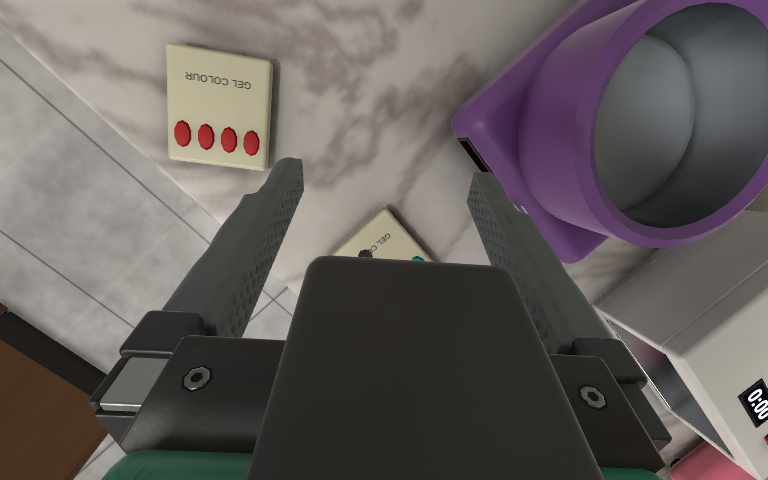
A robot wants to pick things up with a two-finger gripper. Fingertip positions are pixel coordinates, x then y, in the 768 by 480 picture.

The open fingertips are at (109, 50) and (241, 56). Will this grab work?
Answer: No

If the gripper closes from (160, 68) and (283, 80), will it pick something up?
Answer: Yes

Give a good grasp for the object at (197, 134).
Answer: [[158, 102], [284, 120]]

